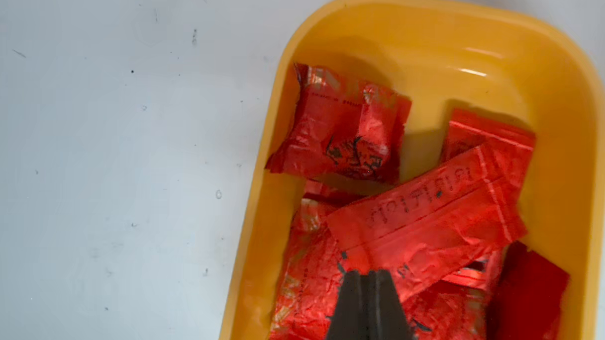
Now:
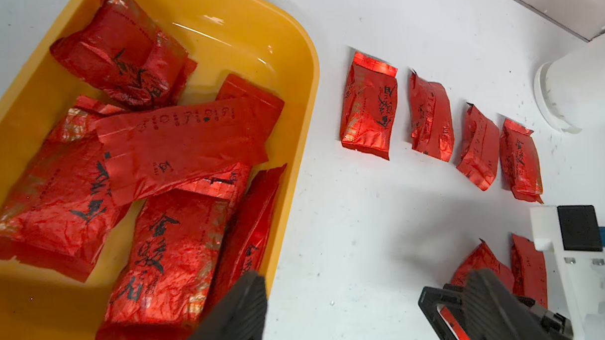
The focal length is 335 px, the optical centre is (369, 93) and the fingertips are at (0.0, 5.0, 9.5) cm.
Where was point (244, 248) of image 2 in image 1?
out of view
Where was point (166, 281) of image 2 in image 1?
out of view
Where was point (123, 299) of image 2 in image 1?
out of view
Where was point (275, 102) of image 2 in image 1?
[522, 138]
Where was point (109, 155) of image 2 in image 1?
[346, 255]
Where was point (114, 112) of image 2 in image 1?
[340, 199]
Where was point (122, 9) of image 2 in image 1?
[320, 89]
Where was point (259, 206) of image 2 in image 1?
out of view
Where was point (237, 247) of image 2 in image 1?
out of view
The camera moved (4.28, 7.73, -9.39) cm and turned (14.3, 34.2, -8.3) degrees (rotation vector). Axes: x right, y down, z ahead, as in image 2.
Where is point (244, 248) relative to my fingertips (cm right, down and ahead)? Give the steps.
Same point in image 1: out of view, so can't triangulate
Depth by eye ≈ 21.9 cm
Right of the camera ≈ -8.2 cm
Down from the camera ≈ 9.5 cm
Offset = (right, down, depth) - fingertips = (-8.2, 9.5, 21.9) - (0.0, 5.0, 9.5) = (-8.2, 4.5, 12.4) cm
If I closed now, would that point be between the fingertips? no
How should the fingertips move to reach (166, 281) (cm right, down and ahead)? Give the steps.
Same point in image 1: out of view, so can't triangulate
Depth by eye ≈ 20.9 cm
Right of the camera ≈ -12.7 cm
Down from the camera ≈ 11.0 cm
Offset = (right, down, depth) - fingertips = (-12.7, 11.0, 20.9) - (0.0, 5.0, 9.5) = (-12.7, 6.0, 11.4) cm
If I closed now, would that point be between the fingertips? no
